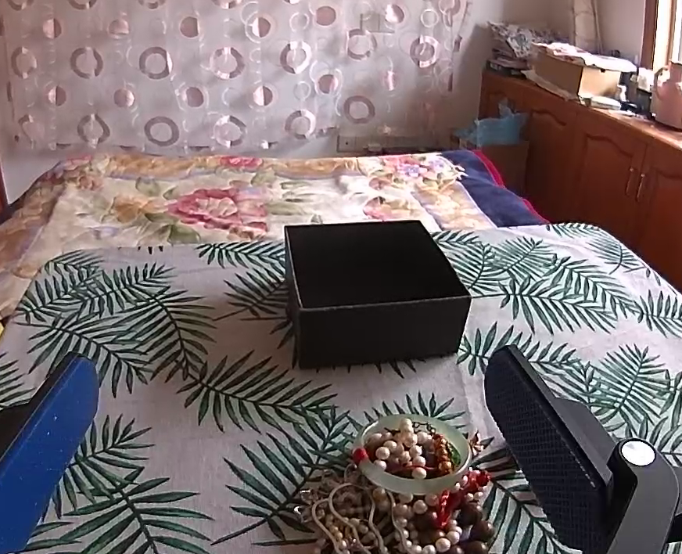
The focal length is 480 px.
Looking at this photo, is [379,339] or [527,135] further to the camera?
[527,135]

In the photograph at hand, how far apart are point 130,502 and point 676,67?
6.393 feet

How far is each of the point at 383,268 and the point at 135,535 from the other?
317 mm

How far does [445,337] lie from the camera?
365 mm

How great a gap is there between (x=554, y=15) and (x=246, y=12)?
1559mm

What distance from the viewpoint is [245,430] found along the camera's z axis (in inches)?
12.08

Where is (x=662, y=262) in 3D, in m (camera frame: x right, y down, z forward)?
(1.078, -0.013, 1.352)

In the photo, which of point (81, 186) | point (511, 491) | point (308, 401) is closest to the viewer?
point (511, 491)

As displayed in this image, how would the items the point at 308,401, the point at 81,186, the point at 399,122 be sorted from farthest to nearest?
the point at 399,122 → the point at 81,186 → the point at 308,401

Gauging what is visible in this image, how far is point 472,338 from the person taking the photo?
0.401 meters

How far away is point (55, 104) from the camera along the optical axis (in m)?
1.845

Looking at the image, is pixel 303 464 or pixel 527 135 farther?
pixel 527 135

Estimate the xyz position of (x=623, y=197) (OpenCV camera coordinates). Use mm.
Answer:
(1018, -249, 1491)

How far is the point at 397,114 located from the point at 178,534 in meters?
2.257

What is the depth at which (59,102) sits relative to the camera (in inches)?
72.78

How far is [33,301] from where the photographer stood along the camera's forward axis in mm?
393

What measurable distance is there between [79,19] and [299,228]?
1993 mm

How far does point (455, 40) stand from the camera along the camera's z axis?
211.9 cm

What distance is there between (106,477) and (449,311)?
10.31 inches

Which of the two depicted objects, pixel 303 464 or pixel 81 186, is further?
pixel 81 186

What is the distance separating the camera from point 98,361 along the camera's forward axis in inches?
13.55

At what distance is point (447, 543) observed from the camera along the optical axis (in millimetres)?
226

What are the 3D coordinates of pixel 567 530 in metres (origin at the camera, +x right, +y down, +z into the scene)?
(0.043, 0.049, 0.075)
